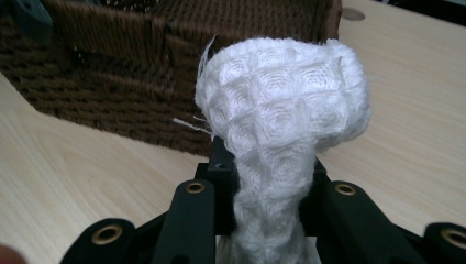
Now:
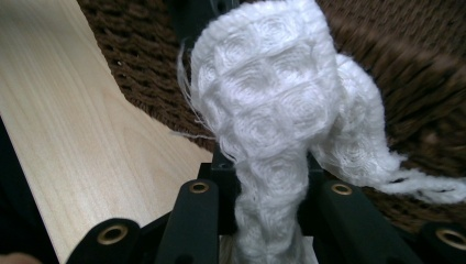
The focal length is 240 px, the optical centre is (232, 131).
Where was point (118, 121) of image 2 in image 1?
[32, 127]
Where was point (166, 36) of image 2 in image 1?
[33, 45]
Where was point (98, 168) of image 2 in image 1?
[16, 162]
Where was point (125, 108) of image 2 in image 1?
[36, 116]
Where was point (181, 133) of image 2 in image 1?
[84, 123]
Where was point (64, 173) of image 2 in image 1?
out of view
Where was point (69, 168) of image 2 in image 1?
out of view
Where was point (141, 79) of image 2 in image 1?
[37, 86]
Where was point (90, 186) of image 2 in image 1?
[10, 175]
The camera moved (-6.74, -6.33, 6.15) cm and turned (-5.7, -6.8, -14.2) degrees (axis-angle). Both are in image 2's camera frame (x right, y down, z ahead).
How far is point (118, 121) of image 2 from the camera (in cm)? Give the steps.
In image 1: (32, 127)
Lens distortion: small
With the camera's turn undone = (32, 127) rotated by (5.7, 6.8, 14.2) degrees = (82, 62)
Disparity in y = 62 − 121 = -59 px
Pixels from centre = 62 − 131 = -69 px
Depth = (focal length × move down − pixels from centre × move ahead) / disparity = (240 × (-6.33) − (-69) × 6.15) / (-59) = (-1519.2 − (-424.35)) / (-59) = -1094.85 / (-59) = 18.6 cm
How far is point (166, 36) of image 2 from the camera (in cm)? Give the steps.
In image 1: (33, 45)
Lens distortion: small
With the camera's turn undone = (33, 45) rotated by (5.7, 6.8, 14.2) degrees = (97, -17)
Disparity in x = 97 − 166 = -69 px
Pixels from centre = 97 − 232 = -135 px
Depth = (focal length × move right − pixels from centre × move ahead) / disparity = (240 × (-6.74) − (-135) × 6.15) / (-69) = (-1617.6 − (-830.25)) / (-69) = -787.35 / (-69) = 11.4 cm
